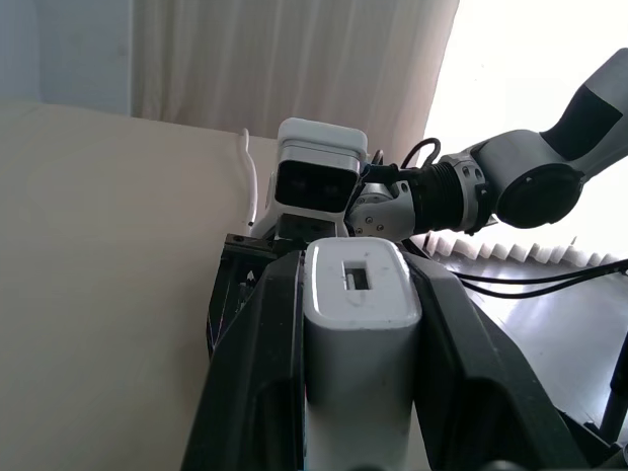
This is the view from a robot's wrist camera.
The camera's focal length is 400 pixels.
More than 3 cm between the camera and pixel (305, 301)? Yes
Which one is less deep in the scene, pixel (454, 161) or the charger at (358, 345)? The charger at (358, 345)
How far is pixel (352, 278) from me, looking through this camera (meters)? About 0.083 m
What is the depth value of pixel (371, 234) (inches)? About 12.8 in
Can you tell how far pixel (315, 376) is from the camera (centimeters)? About 7.5 cm
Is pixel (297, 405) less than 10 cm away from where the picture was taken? Yes
